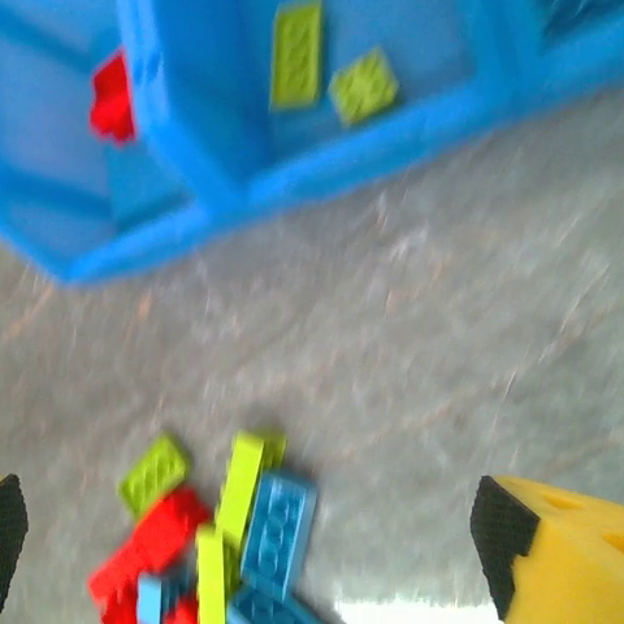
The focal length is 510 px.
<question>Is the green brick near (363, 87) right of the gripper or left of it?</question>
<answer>Relative to the gripper, the green brick near (363, 87) is on the right.</answer>
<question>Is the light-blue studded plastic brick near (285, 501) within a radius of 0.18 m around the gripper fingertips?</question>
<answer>no</answer>
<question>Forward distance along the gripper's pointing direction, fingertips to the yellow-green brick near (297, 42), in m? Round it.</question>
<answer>Moving straight along its axis, the tool tip reaches the level of the yellow-green brick near (297, 42) after 0.30 m.</answer>
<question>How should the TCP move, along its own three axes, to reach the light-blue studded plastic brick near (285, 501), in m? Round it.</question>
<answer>The hand-frame displacement from the fingertips to the light-blue studded plastic brick near (285, 501) is 0.02 m right, 0.17 m down and 0.15 m forward.</answer>
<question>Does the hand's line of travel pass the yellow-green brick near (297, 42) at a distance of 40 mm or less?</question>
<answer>no</answer>
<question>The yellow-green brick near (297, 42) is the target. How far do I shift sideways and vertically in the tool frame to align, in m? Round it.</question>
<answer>To line the gripper up with the yellow-green brick near (297, 42) in its own frame, it should move 0.03 m right and 0.08 m up.</answer>
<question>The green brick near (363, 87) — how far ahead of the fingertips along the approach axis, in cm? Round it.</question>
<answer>Projected onto the approach axis, the distance from the fingertips to the green brick near (363, 87) comes to 25 cm.</answer>
